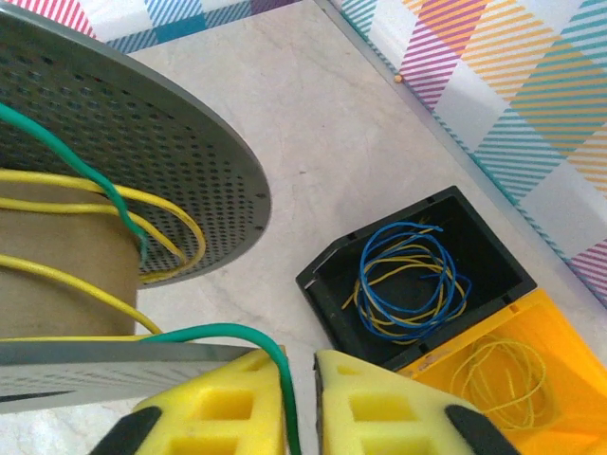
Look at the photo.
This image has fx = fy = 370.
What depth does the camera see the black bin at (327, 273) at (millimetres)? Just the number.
380
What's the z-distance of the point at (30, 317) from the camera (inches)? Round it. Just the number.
4
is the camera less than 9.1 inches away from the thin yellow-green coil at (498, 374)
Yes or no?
no
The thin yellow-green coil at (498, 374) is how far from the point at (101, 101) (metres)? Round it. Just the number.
0.40
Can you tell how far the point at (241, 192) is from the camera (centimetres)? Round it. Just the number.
14
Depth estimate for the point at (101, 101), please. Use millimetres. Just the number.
92
